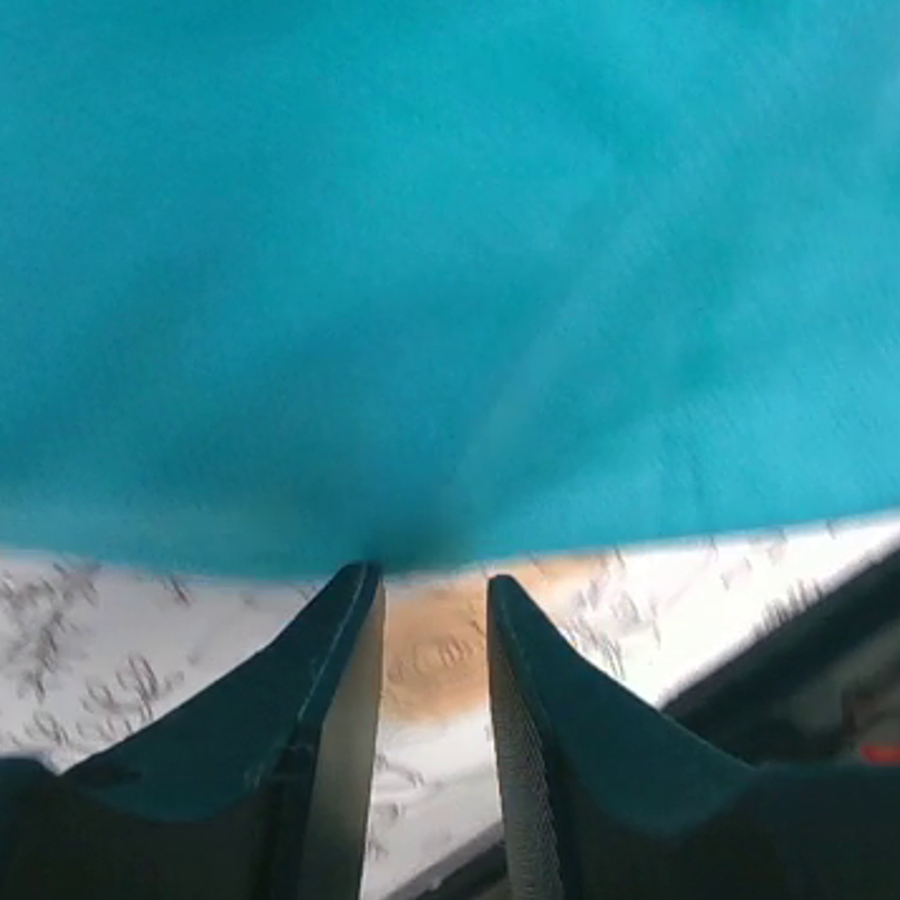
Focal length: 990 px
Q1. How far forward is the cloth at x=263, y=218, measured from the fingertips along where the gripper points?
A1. 1.9 cm

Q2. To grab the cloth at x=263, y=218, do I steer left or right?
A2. Left

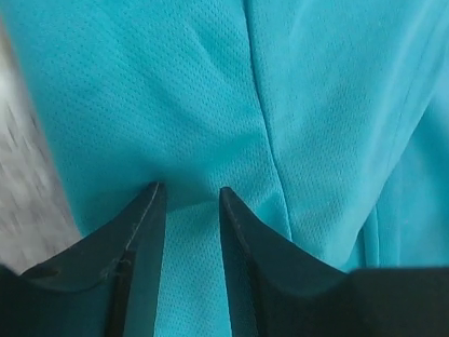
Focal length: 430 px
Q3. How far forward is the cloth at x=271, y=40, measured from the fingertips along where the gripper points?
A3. 4.6 cm

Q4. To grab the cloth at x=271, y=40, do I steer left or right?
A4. Right

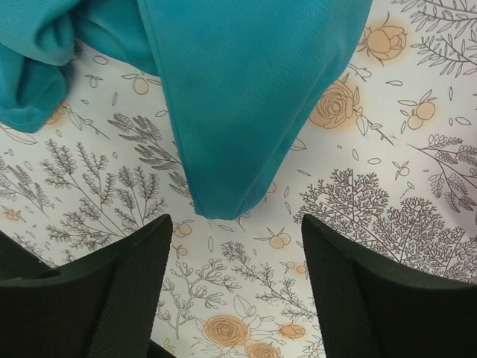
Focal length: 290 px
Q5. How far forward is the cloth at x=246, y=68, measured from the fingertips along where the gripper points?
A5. 2.7 cm

